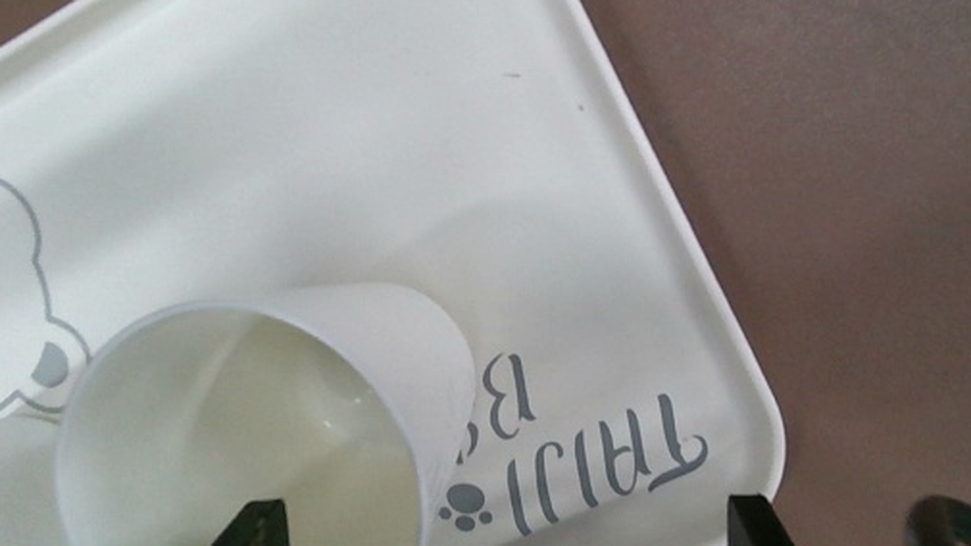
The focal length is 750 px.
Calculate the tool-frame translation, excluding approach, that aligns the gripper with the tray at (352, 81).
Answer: 4.8 cm left; 9.8 cm up
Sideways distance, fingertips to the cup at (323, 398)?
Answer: 5.7 cm left
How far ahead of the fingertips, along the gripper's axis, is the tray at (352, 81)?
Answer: roughly 6.5 cm
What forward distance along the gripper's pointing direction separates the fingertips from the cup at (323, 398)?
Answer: roughly 5.7 cm
